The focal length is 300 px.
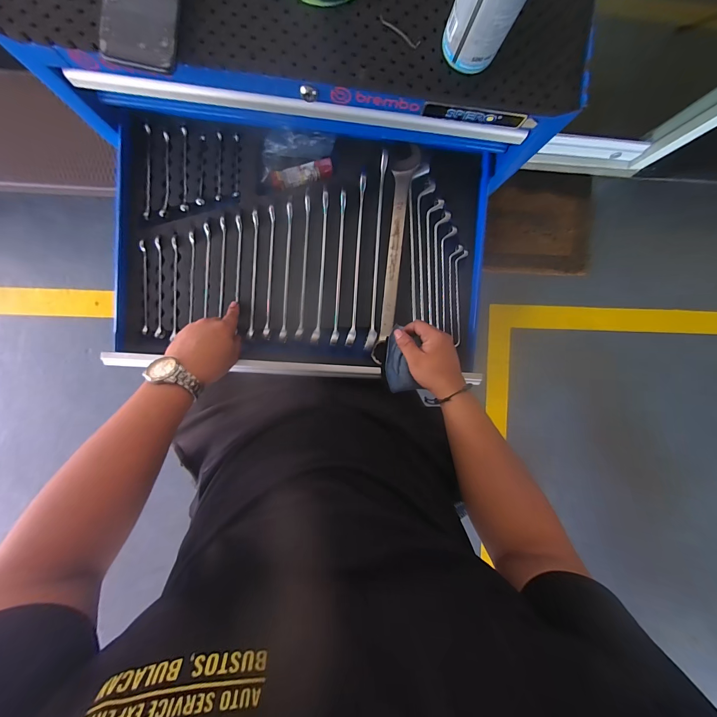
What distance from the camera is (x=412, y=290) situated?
525mm

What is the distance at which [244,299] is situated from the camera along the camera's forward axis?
0.51m

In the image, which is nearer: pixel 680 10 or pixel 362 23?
pixel 362 23

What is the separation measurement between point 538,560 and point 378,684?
0.22 m

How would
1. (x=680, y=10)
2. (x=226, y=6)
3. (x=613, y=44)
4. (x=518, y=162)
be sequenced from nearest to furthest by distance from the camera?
(x=226, y=6)
(x=518, y=162)
(x=680, y=10)
(x=613, y=44)

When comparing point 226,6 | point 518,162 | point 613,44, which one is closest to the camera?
point 226,6

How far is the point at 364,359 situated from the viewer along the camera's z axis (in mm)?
518

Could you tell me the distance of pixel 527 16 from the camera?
0.35 m

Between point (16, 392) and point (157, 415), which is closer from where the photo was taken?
point (157, 415)

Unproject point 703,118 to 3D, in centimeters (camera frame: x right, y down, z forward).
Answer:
(124.4, -86.5, 109.8)

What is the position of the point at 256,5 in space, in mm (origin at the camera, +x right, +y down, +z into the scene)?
(-112, -388, 335)

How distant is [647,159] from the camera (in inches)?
49.91

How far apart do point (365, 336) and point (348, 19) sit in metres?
0.39

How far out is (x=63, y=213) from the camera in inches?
44.78

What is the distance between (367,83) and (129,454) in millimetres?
503

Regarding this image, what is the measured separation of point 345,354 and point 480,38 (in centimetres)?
41.1

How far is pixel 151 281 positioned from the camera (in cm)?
49.3

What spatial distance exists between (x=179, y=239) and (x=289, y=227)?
0.18 meters

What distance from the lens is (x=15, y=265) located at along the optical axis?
1.24m

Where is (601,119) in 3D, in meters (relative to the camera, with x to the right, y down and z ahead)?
(1.296, -1.275, 1.626)

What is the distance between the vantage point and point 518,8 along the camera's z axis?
29.6 cm

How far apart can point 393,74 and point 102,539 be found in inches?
23.68

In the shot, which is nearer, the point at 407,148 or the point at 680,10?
the point at 407,148
